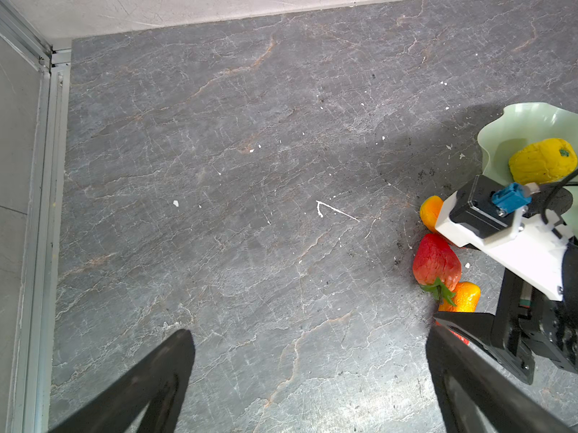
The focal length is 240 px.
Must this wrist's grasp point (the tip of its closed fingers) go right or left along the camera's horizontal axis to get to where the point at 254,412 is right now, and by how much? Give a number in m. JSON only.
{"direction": "left", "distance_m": 0.046}

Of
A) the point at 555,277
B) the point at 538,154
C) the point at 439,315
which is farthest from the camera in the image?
the point at 538,154

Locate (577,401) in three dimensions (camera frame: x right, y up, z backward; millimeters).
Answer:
(362, -217, -278)

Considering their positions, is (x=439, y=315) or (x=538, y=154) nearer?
(x=439, y=315)

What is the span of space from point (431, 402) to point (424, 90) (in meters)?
0.450

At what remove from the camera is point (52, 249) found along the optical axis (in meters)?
0.358

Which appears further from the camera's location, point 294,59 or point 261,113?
point 294,59

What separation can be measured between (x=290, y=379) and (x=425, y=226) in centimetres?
26.6

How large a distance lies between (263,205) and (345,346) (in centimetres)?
20.9

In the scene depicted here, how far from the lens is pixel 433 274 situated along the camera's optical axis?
29.6 cm

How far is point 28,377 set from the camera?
0.321m

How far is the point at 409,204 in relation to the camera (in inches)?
13.97

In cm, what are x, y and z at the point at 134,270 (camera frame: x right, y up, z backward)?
(-20.0, -6.5, -34.3)

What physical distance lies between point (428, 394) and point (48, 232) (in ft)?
1.762

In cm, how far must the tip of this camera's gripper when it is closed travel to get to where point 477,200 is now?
17.5

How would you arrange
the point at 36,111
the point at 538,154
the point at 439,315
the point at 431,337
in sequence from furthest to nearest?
1. the point at 36,111
2. the point at 538,154
3. the point at 439,315
4. the point at 431,337

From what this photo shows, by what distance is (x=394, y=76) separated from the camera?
0.422 metres

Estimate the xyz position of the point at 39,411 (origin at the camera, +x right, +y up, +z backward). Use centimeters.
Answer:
(-27.9, -20.5, -30.9)

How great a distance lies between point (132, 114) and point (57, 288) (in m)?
0.252

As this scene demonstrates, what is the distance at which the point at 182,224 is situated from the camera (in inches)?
14.05

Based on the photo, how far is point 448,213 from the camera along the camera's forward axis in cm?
20.5

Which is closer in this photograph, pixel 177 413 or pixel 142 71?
pixel 177 413

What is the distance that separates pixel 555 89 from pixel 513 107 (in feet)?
0.617

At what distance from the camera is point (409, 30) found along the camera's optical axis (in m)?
0.452

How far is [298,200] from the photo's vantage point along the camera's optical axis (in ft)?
1.186

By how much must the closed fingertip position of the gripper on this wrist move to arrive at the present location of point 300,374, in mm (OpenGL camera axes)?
(8, -131, -206)

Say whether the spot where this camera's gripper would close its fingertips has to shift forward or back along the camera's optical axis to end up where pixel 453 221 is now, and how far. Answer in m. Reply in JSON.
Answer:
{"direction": "forward", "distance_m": 0.101}
